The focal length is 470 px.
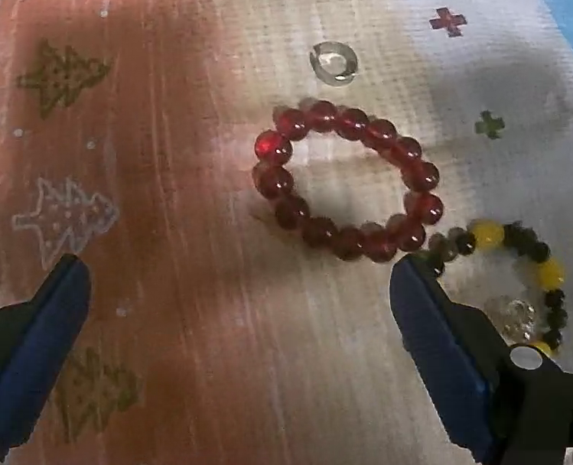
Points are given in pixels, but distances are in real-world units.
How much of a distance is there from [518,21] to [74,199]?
0.242m

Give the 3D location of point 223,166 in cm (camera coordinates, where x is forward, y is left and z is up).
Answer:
(18.4, 2.5, 2.6)

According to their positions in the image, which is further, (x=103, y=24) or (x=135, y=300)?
(x=103, y=24)

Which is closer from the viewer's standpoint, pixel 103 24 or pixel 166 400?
pixel 166 400

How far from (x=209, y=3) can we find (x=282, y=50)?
0.043 metres

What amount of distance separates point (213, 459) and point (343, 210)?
108 millimetres

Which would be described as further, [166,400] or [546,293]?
[546,293]

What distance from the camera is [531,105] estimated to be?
20.8 centimetres

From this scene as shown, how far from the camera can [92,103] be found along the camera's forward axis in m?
0.180

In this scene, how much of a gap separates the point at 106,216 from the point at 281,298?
7.3 centimetres

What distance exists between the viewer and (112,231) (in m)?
0.171

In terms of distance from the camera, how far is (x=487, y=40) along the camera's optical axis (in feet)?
0.704

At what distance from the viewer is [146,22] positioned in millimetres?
192

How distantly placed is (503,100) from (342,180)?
9.6 cm

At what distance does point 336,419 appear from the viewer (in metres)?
0.170

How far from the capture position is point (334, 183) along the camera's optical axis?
7.43 inches

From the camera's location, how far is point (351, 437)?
0.169 meters

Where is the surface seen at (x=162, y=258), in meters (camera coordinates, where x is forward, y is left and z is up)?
(0.173, 0.046, -0.010)

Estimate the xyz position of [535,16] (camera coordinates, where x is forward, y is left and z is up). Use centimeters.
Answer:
(22.4, -14.9, 11.6)

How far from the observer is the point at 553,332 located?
0.188 metres

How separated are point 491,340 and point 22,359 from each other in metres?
0.091
